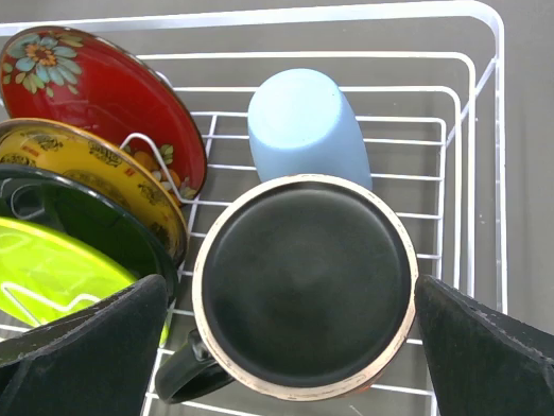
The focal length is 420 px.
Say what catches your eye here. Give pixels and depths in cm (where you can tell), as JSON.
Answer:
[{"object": "rack", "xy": [470, 182]}, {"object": "dark plate", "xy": [67, 220], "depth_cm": 27.3}, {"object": "dark mug", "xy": [306, 283], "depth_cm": 18.4}, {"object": "pale blue cup", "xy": [306, 123], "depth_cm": 22.0}]

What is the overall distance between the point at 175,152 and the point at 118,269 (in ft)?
0.365

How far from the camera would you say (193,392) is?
9.25 inches

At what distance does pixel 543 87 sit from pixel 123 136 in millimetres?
335

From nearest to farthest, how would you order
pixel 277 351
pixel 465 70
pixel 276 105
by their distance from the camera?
pixel 277 351 < pixel 276 105 < pixel 465 70

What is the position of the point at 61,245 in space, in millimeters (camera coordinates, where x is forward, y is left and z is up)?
(225, 114, -20)

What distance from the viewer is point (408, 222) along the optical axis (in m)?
0.311

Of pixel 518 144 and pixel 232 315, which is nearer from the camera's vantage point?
pixel 232 315

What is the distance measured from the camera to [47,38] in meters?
0.277

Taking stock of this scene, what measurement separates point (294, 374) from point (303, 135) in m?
0.118

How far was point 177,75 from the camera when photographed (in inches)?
16.70

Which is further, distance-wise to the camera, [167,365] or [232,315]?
[167,365]

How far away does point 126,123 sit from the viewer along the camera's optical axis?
0.315m

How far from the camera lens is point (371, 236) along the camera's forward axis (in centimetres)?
18.2

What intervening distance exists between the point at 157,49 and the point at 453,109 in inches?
11.91

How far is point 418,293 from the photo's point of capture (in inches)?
5.60

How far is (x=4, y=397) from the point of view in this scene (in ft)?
0.222

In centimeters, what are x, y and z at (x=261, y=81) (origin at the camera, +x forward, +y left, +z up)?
(39.6, 1.4, 11.8)
